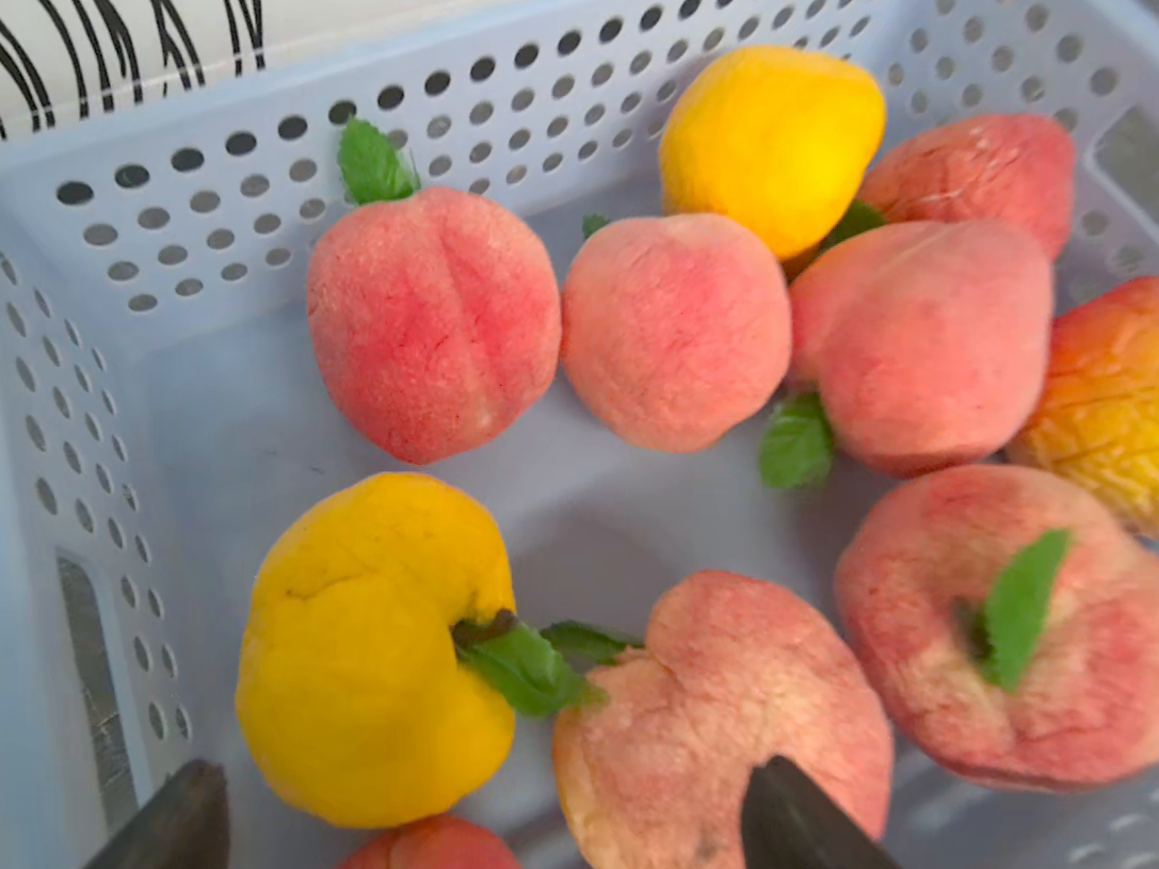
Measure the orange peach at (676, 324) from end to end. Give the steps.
Actual span ≈ 6.1 cm
Endpoints: (676, 216), (676, 452)
Span in pixels = 452 - 216 = 236 px
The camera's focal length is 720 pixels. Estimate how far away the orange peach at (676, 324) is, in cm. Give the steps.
Depth = focal length × actual span / span in pixels = 720 × 6.1 / 236 = 18.6 cm
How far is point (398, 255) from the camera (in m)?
0.19
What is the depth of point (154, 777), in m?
0.15
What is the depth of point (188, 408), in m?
0.23
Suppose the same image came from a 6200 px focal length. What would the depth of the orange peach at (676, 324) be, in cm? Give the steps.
Depth = focal length × actual span / span in pixels = 6200 × 6.1 / 236 = 160.3 cm
